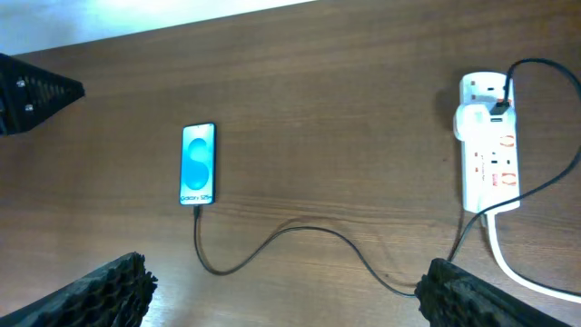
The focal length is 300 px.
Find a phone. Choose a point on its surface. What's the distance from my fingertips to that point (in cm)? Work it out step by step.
Where the fingertips would meet: pixel (287, 270), depth ≈ 9.5 cm
Phone: pixel (198, 137), depth ≈ 58.0 cm
Forward = object depth - fingertip depth = 58.0 - 9.5 = 48.5 cm
Right of the fingertips ≈ -17.6 cm
Down from the fingertips ≈ -8.4 cm
Distance = √(forward² + right² + down²) = √(48.5² + (-17.6)² + (-8.4)²) = 52.3 cm
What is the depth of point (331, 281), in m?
0.472
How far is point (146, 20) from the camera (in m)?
0.659
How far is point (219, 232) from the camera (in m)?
0.543
